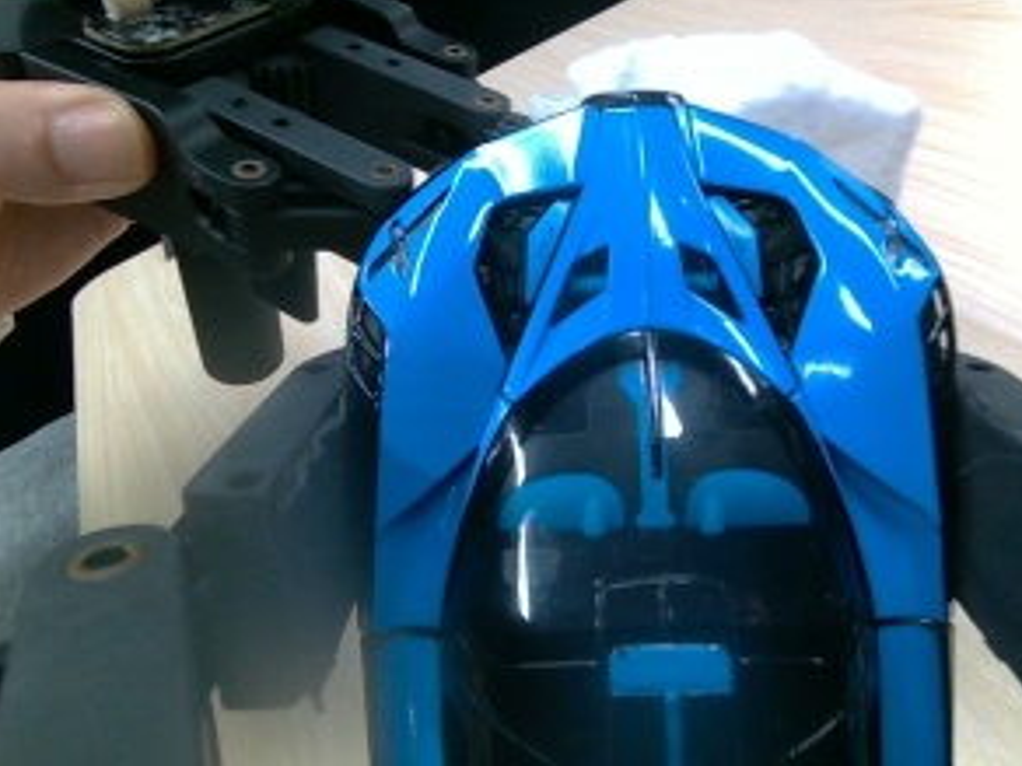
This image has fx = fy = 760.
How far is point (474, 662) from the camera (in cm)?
6.9
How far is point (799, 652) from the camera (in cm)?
6.9
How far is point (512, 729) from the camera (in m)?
0.068
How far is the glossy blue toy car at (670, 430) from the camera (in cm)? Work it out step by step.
Actual size ≈ 5.4 cm
Edges: (372, 430), (932, 430)
Size in the image = 932 − 372 = 560 px
Depth = focal length × actual size ÷ size in the image = 760 × 5.4 ÷ 560 = 7.3 cm
